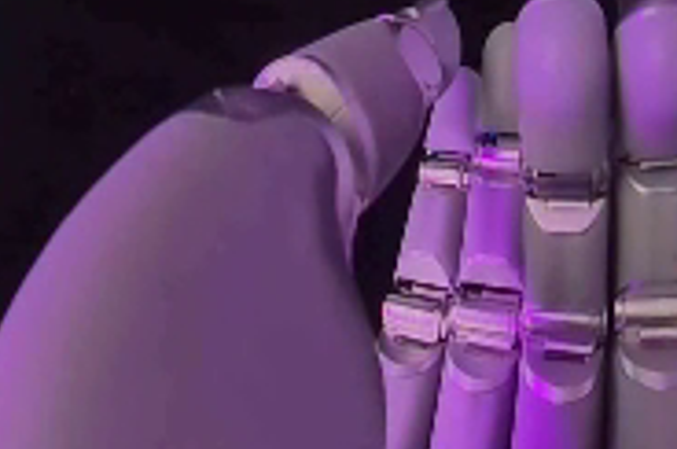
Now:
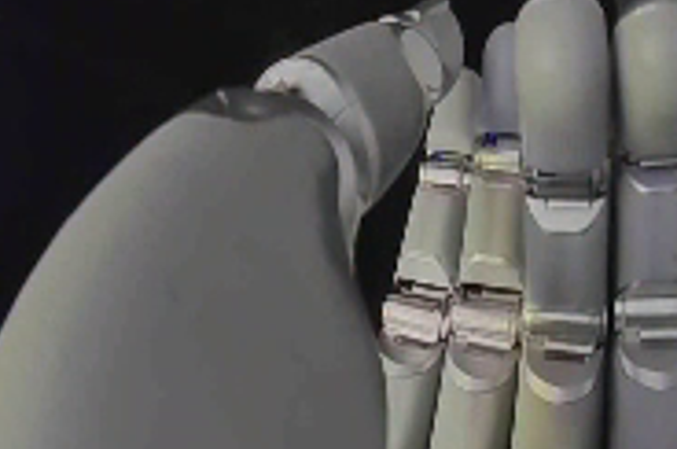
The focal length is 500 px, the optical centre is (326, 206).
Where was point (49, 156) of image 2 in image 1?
[45, 122]
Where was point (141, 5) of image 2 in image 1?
out of view
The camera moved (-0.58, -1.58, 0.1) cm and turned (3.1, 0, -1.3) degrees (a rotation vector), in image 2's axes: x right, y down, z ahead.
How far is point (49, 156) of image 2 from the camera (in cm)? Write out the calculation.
Match in image 1: (45, 122)
Lens distortion: too large to triangulate
Depth by eye ≈ 79.8 cm
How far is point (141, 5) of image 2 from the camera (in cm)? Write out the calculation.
Match in image 1: out of view, so can't triangulate
Depth by eye ≈ 84.6 cm
